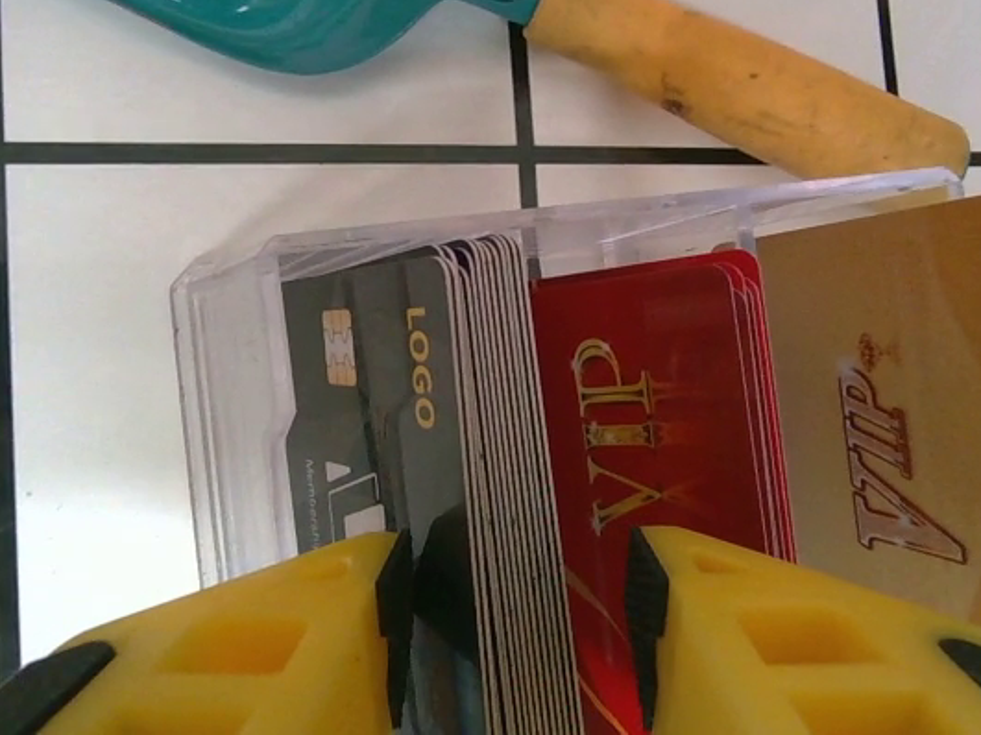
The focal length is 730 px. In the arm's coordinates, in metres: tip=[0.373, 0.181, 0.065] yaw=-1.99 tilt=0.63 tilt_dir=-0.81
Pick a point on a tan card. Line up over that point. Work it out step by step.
Tan card: at (926, 337)
Spot straight below the gripper: (521, 568)
Offset right in the picture ≈ 0.051 m
Offset up in the picture ≈ 0.028 m
Picture right, in the arm's axes = (cos(yaw), sin(yaw)) = (cos(-1.99), sin(-1.99)) = (-0.407, -0.913)
Picture up, in the arm's axes = (-sin(yaw), cos(yaw)) = (0.913, -0.407)
Move = offset right · picture right + offset up · picture up = 0.051 · (-0.407, -0.913) + 0.028 · (0.913, -0.407) = (0.005, -0.058) m
Goal = tip + move = (0.373, 0.181) + (0.005, -0.058) = (0.378, 0.123) m
Length of the move = √(0.005² + (-0.058)²) = 0.058 m
Lined up before the move (within 0.02 m)? 0.058 ≥ 0.02, so no
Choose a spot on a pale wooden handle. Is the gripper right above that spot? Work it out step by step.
Pale wooden handle: at (767, 98)
Spot straight below the gripper: (521, 568)
Offset right in the picture ≈ 0.063 m
Offset up in the picture ≈ 0.080 m
Picture right, in the arm's axes = (cos(yaw), sin(yaw)) = (cos(-1.99), sin(-1.99)) = (-0.407, -0.913)
Picture up, in the arm's axes = (-sin(yaw), cos(yaw)) = (0.913, -0.407)
Move = offset right · picture right + offset up · picture up = 0.063 · (-0.407, -0.913) + 0.080 · (0.913, -0.407) = (0.047, -0.090) m
Goal = tip + move = (0.373, 0.181) + (0.047, -0.090) = (0.420, 0.091) m
Length of the move = √(0.047² + (-0.090)²) = 0.102 m
Lined up (within 0.02 m)? 0.102 ≥ 0.02, so no
